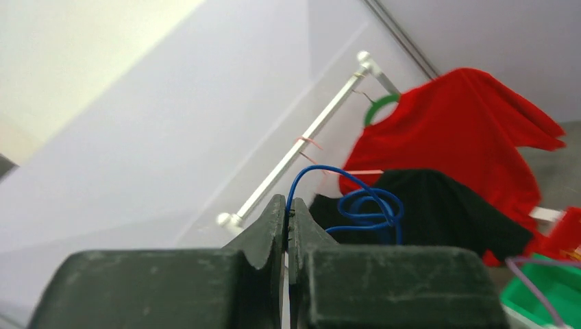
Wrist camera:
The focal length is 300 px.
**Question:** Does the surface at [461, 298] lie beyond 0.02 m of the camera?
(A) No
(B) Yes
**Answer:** B

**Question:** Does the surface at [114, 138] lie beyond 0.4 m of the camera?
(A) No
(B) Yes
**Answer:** B

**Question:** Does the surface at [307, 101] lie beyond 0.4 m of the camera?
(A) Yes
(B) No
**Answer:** A

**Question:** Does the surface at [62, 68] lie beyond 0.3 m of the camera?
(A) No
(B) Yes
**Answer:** B

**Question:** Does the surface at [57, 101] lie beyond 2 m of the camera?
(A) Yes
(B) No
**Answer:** B

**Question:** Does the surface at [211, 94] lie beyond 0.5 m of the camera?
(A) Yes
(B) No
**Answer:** A

